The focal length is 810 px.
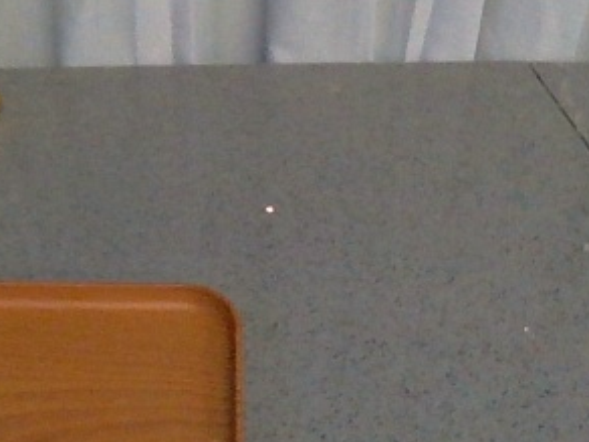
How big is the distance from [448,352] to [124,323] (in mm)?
174

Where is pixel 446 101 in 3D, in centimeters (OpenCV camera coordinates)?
(12.2, -9.7, 66.7)

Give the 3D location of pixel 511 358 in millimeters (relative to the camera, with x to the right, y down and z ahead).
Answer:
(112, 71, 439)

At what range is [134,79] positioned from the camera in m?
0.677

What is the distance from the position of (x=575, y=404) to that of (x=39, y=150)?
39.1 centimetres

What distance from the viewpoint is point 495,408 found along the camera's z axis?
41.1cm

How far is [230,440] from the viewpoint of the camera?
1.248 feet

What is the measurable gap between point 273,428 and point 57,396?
0.353 ft

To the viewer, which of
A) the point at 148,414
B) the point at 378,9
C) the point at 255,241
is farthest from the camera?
the point at 378,9

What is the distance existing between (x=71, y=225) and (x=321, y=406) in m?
0.208

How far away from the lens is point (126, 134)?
0.604m

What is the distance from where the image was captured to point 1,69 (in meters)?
0.679

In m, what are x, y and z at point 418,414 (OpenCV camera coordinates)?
(0.059, 0.093, 0.404)

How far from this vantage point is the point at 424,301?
0.471 m

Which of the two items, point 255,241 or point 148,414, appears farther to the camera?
point 255,241

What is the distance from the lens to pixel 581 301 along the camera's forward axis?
47.9 centimetres

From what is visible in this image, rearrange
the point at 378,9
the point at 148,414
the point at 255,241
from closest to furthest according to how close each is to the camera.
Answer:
the point at 148,414 → the point at 255,241 → the point at 378,9

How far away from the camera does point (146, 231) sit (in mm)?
507

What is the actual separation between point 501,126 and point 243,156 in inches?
8.02

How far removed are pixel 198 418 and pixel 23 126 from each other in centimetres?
32.0

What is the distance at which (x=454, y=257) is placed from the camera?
505 mm

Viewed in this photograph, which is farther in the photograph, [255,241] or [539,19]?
[539,19]
